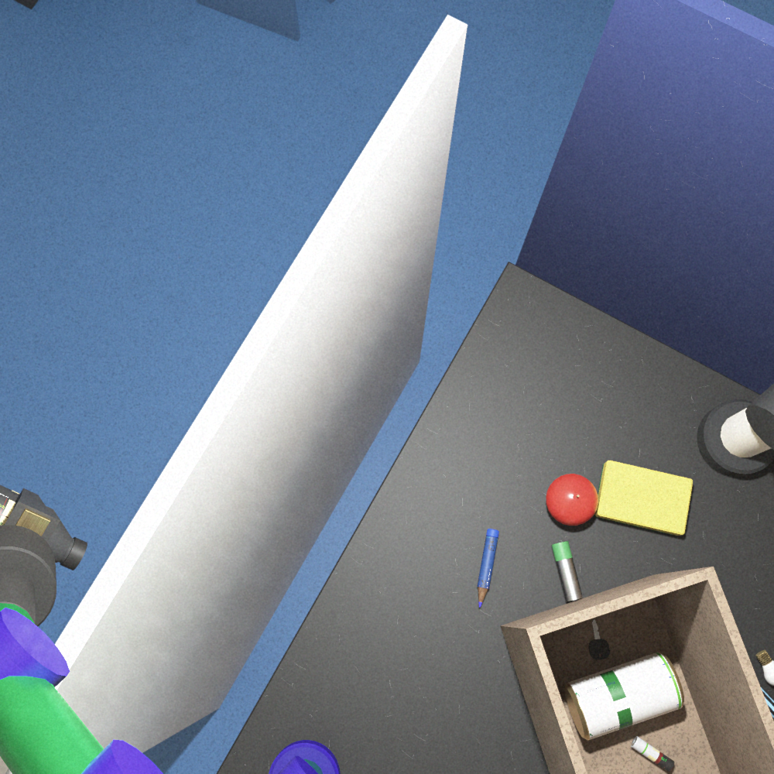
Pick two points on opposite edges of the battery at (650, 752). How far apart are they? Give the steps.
Actual size ≈ 5.3 cm
Edges: (633, 741), (672, 767)
Apparent size = √((672 - 633)² + (767 - 741)²) = 47 px
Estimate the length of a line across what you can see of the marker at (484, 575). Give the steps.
Actual size ≈ 9.3 cm
Edges: (479, 606), (493, 530)
Apparent size = √((493 - 479)² + (606 - 530)²) = 77 px
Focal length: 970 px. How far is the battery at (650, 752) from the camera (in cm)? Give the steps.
Depth = focal length · actual size / apparent size = 970 · 5.3 / 47 = 109.4 cm
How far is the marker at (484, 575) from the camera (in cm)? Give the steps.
Depth = focal length · actual size / apparent size = 970 · 9.3 / 77 = 117.2 cm
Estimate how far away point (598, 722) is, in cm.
108.6
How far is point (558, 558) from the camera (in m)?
1.18
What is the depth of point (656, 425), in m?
1.23
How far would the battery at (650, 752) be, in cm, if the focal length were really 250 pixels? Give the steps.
Depth = focal length · actual size / apparent size = 250 · 5.3 / 47 = 28.2 cm
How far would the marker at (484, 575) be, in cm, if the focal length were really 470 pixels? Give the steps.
Depth = focal length · actual size / apparent size = 470 · 9.3 / 77 = 56.8 cm
